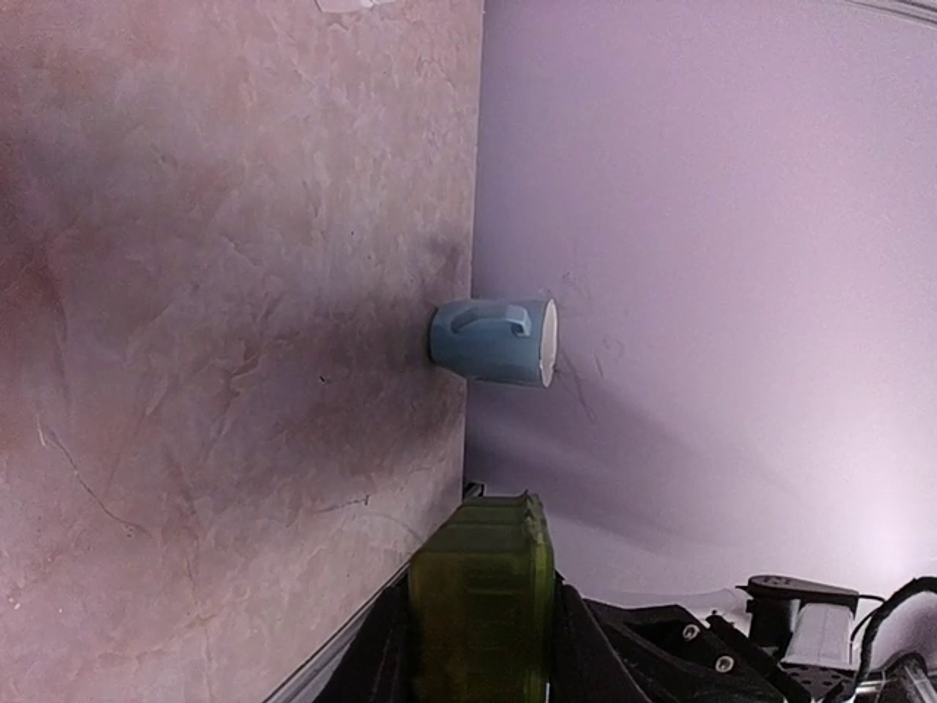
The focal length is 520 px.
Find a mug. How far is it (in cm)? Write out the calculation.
Location: (486, 340)
Edge pixels: (493, 300), (493, 381)
Span in the image = 381 - 300 = 81 px
Real span ≈ 7.3 cm
Distance = focal length * real span / span in the image = 520 * 7.3 / 81 = 46.9 cm
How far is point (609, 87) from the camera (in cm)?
60.4
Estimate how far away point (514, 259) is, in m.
0.66
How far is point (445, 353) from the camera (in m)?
0.48
